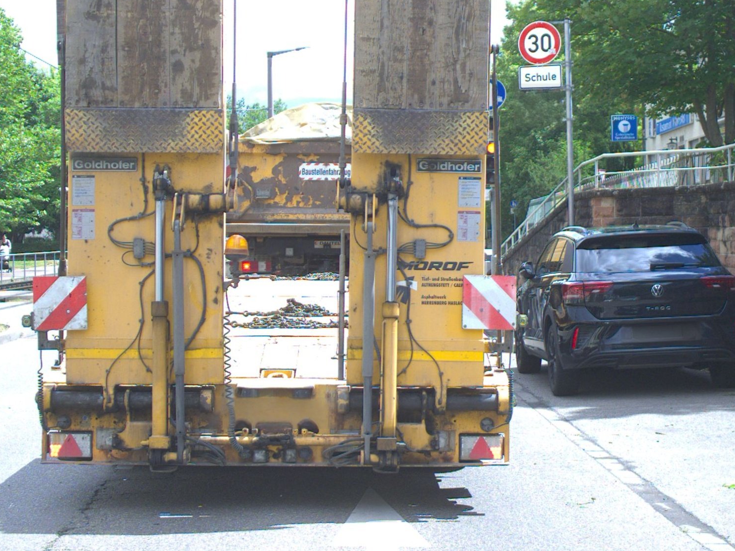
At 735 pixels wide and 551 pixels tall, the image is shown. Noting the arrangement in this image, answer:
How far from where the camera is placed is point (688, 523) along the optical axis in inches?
358

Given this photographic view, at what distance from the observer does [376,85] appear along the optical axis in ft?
29.1

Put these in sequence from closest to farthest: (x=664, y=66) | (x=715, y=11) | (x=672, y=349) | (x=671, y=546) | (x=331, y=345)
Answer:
(x=671, y=546) < (x=331, y=345) < (x=672, y=349) < (x=664, y=66) < (x=715, y=11)

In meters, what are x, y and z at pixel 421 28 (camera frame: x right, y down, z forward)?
(0.28, -1.28, 8.82)

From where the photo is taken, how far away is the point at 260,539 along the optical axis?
28.0 ft

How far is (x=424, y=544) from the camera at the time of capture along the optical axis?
8425 mm

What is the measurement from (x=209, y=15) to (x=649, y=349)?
7.31 m

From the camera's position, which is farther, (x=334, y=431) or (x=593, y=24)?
(x=593, y=24)

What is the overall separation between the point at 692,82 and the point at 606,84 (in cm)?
132

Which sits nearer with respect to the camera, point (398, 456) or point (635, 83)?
point (398, 456)

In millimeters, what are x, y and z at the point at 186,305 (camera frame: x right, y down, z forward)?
(-945, 155, 8843)

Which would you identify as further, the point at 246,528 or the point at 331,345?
the point at 331,345

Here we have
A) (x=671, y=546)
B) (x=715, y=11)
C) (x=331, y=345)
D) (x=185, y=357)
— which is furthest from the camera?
(x=715, y=11)

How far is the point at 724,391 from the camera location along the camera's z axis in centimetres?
1596

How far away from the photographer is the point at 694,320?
49.6 feet

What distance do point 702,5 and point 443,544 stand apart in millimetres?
19139

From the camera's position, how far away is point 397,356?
888 cm

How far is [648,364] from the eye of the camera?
596 inches

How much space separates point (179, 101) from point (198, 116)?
124 mm

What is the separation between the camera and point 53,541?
8541mm

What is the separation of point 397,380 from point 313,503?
1.15m

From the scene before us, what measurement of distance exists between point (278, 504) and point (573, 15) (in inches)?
785

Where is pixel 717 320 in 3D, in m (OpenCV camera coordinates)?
(3.12, 0.40, 15.11)
